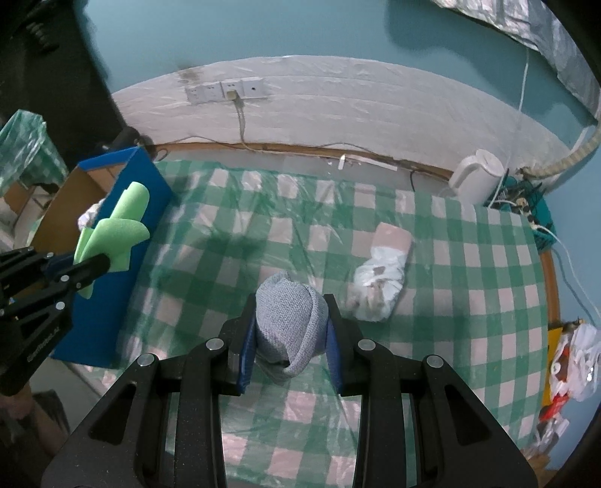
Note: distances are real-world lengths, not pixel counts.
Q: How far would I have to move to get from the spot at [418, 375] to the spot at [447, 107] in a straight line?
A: Measured point to point, the spot at [418, 375] and the spot at [447, 107] are 0.82 metres apart.
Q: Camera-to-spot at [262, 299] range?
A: Seen from the camera, the spot at [262, 299] lies at a depth of 0.10 metres.
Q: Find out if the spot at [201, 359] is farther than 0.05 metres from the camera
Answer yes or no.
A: yes
